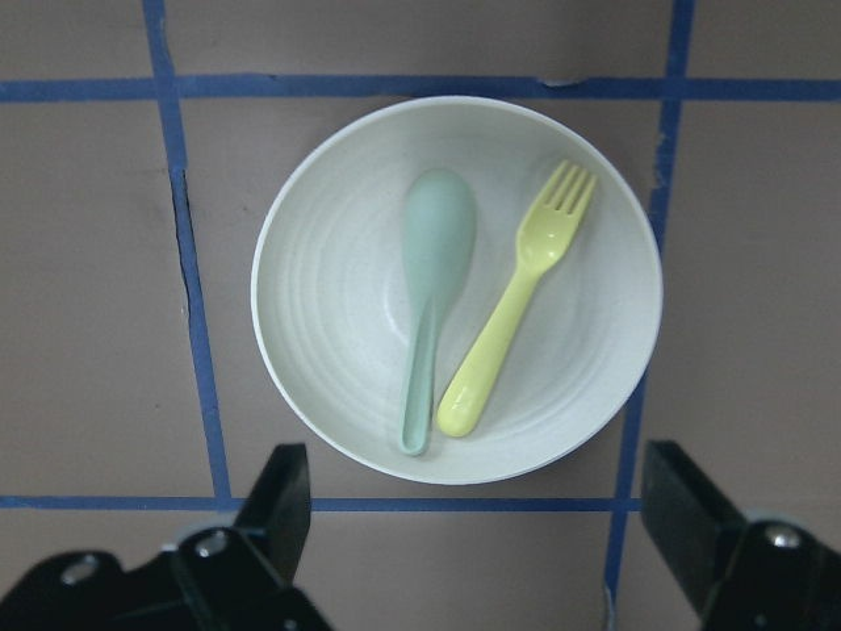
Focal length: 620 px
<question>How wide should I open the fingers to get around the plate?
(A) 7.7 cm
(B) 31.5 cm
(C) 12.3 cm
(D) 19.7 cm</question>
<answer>D</answer>
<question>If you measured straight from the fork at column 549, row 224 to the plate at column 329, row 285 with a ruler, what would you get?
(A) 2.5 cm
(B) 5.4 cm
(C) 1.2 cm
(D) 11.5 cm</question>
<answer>D</answer>
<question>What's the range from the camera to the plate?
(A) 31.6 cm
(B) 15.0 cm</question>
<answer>A</answer>
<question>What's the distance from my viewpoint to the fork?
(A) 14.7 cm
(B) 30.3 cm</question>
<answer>B</answer>
